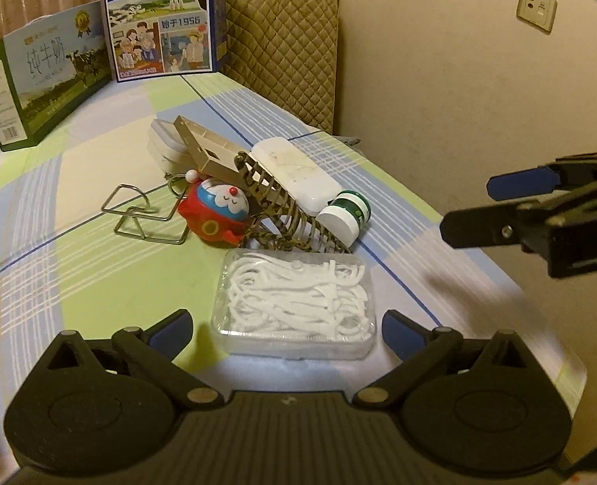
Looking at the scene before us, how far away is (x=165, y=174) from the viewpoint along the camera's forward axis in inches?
10.01

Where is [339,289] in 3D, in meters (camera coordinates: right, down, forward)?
(0.023, 0.026, 0.160)

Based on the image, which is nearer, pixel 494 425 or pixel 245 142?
pixel 494 425

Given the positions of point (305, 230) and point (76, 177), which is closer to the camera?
point (305, 230)

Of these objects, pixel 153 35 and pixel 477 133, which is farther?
pixel 477 133

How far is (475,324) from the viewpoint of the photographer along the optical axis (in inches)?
6.84

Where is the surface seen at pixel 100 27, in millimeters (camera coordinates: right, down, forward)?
(-398, -438, 360)

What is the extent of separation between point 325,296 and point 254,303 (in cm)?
3.8

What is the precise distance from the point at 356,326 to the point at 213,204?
0.114 m

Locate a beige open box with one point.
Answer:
(206, 149)

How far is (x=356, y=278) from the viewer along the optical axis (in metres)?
0.165

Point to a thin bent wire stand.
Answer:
[140, 211]

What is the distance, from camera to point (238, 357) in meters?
0.155

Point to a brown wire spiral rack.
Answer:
(288,211)

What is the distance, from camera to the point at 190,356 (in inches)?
6.00

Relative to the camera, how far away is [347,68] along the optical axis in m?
0.779

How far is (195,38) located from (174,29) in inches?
1.91

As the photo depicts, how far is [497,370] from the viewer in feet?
0.195

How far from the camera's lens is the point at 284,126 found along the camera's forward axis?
0.329 metres

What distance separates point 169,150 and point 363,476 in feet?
0.758

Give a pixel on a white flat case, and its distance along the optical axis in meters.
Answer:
[296,172], 0.245 meters
